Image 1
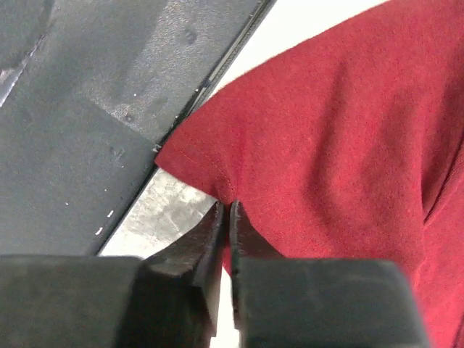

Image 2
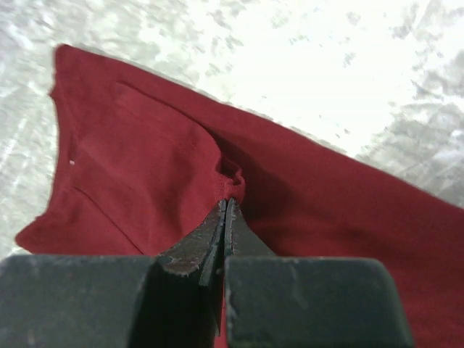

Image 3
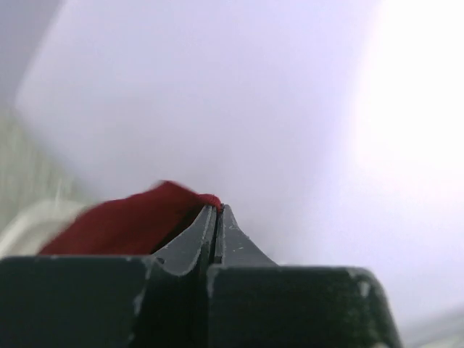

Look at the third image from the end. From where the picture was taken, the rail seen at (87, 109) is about 12 cm away.
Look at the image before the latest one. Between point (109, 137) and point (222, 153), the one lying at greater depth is point (109, 137).
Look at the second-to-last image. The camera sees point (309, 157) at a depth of 18 cm.
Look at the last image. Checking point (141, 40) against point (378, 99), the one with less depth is point (378, 99).
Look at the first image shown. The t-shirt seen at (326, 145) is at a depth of 15 cm.
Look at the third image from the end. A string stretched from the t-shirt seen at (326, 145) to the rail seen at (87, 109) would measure 12 cm.
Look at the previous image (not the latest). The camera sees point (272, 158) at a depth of 19 cm.
